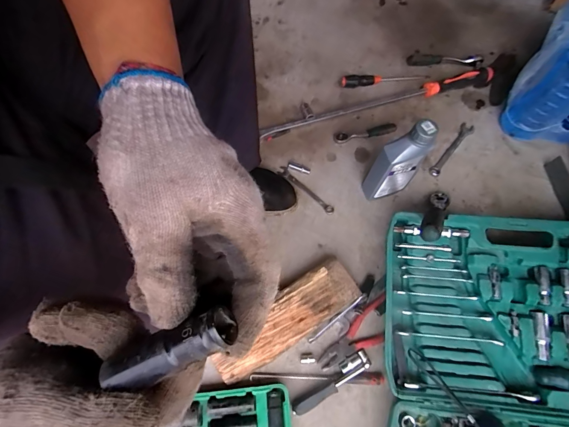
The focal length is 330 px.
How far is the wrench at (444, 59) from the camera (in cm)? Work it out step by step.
Edge pixels: (406, 59), (483, 61)
Physical size across the view ≈ 20.9 cm
Size in the image = √((483 − 406)² + (61 − 59)²) = 77 px
Depth = focal length × physical size / size in the image = 330 × 20.9 / 77 = 89.6 cm
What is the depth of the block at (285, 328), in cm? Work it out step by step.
Edge pixels: (216, 370), (348, 272)
Physical size across the view ≈ 30.0 cm
Size in the image = √((348 − 216)² + (370 − 272)²) = 164 px
Depth = focal length × physical size / size in the image = 330 × 30.0 / 164 = 60.4 cm
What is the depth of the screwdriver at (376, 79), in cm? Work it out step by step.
Edge pixels: (340, 79), (426, 78)
Physical size across the view ≈ 22.4 cm
Size in the image = √((426 − 340)² + (79 − 78)²) = 86 px
Depth = focal length × physical size / size in the image = 330 × 22.4 / 86 = 86.0 cm
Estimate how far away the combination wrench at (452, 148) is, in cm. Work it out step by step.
Edge pixels: (469, 126), (433, 176)
Physical size across the view ≈ 15.0 cm
Size in the image = √((469 − 433)² + (176 − 126)²) = 62 px
Depth = focal length × physical size / size in the image = 330 × 15.0 / 62 = 79.8 cm
